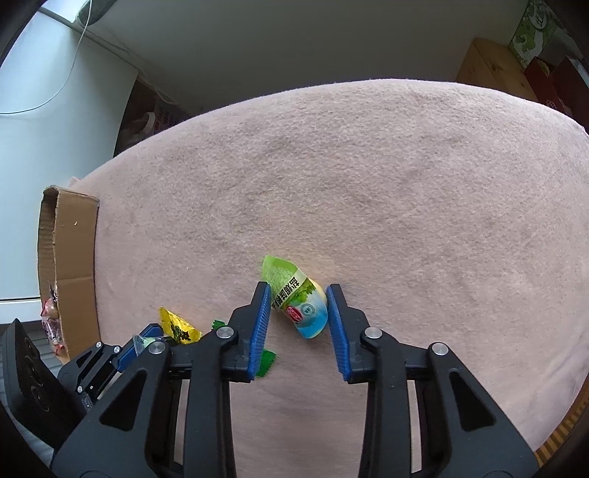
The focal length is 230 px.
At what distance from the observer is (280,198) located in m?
0.135

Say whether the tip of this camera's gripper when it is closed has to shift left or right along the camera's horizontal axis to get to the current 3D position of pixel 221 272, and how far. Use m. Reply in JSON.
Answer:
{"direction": "left", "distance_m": 0.050}

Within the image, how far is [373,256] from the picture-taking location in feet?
0.392

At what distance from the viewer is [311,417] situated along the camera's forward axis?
12.1 centimetres

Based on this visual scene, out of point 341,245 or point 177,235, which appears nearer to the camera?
point 341,245

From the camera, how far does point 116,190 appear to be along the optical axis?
186 millimetres

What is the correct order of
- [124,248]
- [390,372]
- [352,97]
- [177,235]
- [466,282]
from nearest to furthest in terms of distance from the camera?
1. [390,372]
2. [466,282]
3. [352,97]
4. [177,235]
5. [124,248]

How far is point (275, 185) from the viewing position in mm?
136

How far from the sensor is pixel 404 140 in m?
0.116

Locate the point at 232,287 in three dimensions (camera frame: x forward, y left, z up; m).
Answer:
(0.141, 0.041, -0.035)

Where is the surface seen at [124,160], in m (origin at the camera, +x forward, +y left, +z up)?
(0.185, 0.184, 0.078)

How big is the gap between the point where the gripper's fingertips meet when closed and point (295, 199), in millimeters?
56

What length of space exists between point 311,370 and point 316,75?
2.407 ft

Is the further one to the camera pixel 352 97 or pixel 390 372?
pixel 352 97

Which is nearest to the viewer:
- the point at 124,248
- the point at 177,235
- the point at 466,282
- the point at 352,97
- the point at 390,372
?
the point at 390,372

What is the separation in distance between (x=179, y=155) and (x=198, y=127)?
1.09 inches

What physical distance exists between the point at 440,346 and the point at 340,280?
68 mm

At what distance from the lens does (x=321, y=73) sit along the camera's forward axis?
1.865 ft

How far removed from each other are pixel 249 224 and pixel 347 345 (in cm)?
9.3

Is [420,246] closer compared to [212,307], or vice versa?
[420,246]

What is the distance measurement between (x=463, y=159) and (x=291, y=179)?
10.9 centimetres

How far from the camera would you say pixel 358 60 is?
501mm

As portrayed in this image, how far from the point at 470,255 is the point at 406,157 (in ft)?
0.226

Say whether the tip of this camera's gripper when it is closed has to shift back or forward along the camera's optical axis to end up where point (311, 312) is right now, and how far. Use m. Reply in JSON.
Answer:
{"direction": "back", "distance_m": 0.021}

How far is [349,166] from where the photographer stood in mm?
125

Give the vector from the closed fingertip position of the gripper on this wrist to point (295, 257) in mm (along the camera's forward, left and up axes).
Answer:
(2, 1, 22)

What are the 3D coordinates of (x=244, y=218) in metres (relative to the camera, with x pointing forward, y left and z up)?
(0.141, 0.032, 0.009)
